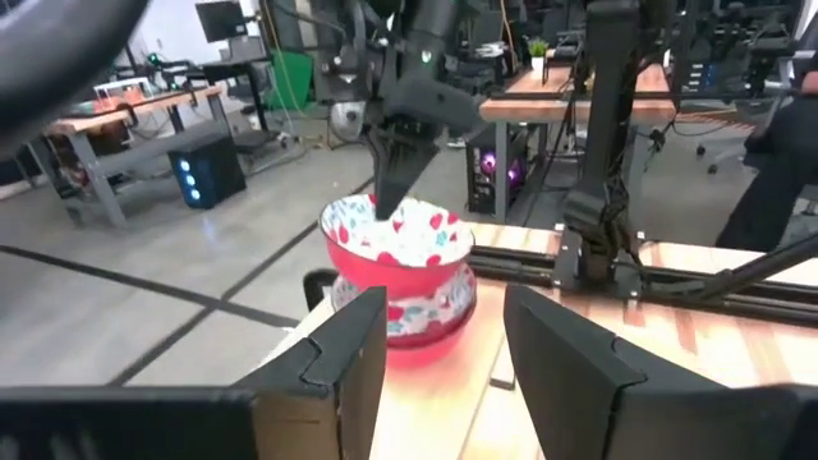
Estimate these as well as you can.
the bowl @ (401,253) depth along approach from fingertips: 24.1 cm
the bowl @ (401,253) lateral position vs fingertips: left by 2.0 cm
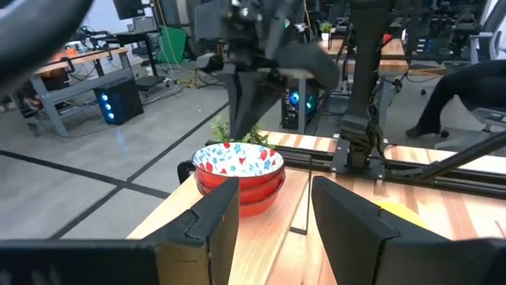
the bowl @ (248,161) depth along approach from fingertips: 25.4 cm
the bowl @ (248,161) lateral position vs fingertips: left by 2.0 cm
